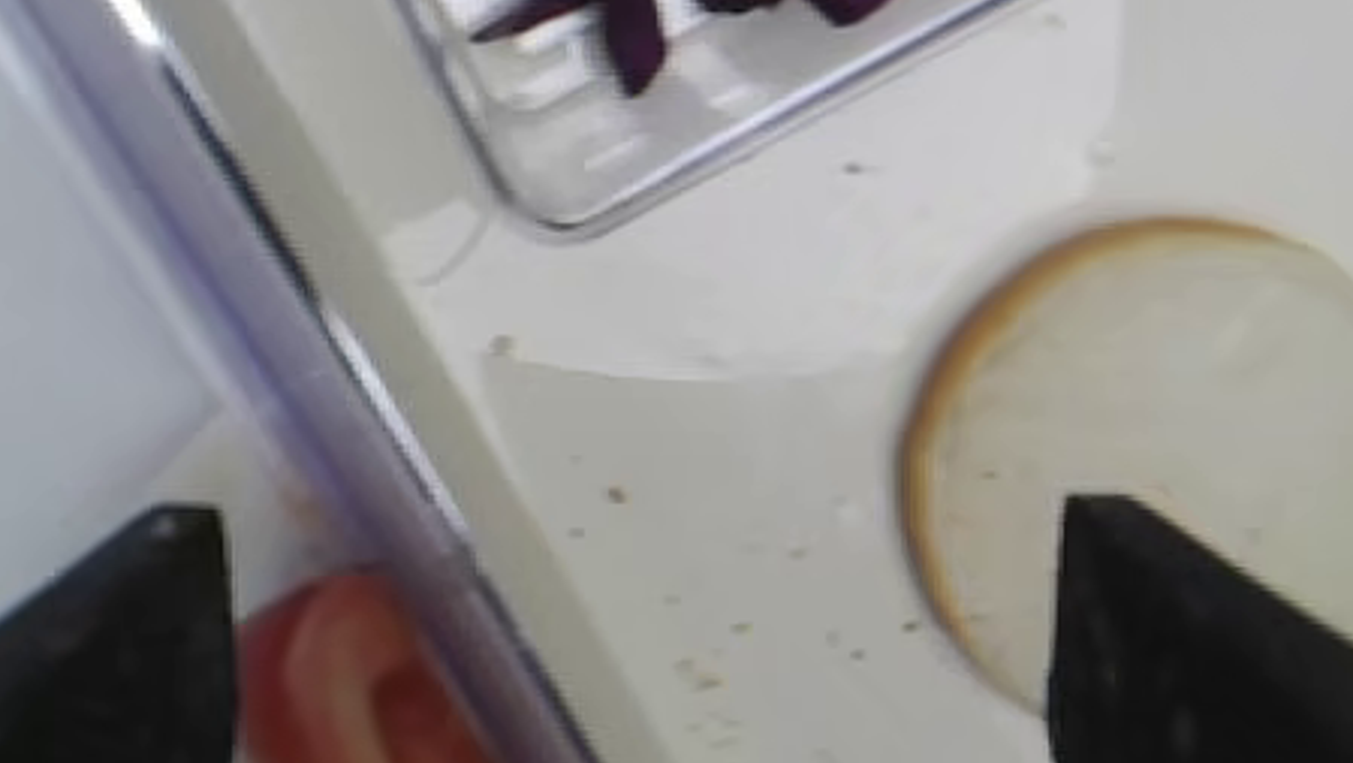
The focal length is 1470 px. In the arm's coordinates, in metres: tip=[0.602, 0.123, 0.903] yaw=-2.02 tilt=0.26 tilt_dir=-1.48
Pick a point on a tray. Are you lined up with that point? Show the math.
Tray: pixel (583, 155)
Where the gripper would land: (471, 271)
Error right in the picture ≈ 0.018 m
Error up in the picture ≈ 0.018 m
Picture right, in the arm's axes = (cos(yaw), sin(yaw)) = (cos(-2.02), sin(-2.02)) = (-0.434, -0.901)
Picture up, in the arm's axes = (-sin(yaw), cos(yaw)) = (0.901, -0.434)
Move = error right × picture right + error up × picture up = 0.018 × (-0.434, -0.901) + 0.018 × (0.901, -0.434) = (0.008, -0.024) m
Target = tip + move = (0.602, 0.123) + (0.008, -0.024) = (0.610, 0.099) m
Distance to move = √(0.008² + (-0.024)²) = 0.025 m
Lined up (within 0.02 m)? 0.025 ≥ 0.02, so no
